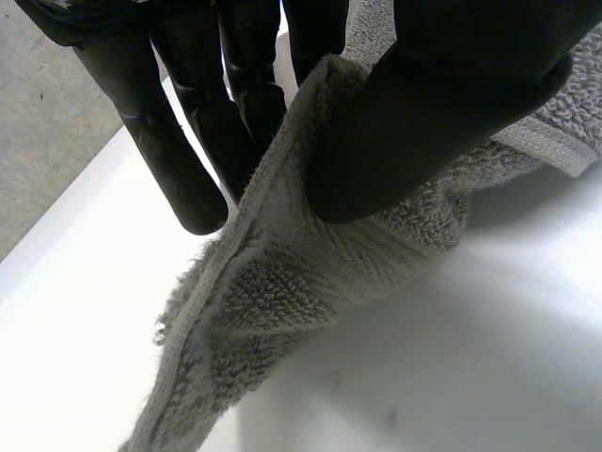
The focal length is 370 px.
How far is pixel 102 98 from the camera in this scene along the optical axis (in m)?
0.554

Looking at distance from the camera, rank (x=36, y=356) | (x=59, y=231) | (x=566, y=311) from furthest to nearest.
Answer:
(x=59, y=231)
(x=36, y=356)
(x=566, y=311)

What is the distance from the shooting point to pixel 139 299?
1.109 ft

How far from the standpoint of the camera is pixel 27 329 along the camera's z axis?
1.305 feet

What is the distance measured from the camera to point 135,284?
35.3 centimetres

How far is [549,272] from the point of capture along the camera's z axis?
180 millimetres

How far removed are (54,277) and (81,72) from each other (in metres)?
0.302

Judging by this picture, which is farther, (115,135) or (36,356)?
(115,135)

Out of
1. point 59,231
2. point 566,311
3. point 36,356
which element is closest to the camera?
point 566,311

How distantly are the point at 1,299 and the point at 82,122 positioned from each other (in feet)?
0.878

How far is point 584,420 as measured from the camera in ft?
0.485

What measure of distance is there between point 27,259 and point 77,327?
0.201 metres

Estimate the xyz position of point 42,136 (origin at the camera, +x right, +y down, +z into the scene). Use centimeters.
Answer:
(-37.0, -13.3, 52.3)

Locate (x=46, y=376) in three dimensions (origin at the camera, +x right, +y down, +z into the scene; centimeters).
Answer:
(-23.9, 13.8, 34.3)

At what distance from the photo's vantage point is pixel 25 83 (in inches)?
19.53

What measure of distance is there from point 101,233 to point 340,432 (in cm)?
37.2

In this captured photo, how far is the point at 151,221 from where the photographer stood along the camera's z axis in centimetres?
39.5

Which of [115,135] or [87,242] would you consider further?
[115,135]

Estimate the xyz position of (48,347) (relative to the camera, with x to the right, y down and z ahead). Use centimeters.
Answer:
(-25.2, 11.7, 36.4)

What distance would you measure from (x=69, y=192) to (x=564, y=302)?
1.973 feet

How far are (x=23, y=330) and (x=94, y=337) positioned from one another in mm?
129

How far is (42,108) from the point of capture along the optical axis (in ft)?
1.689

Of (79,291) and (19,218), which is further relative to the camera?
(19,218)
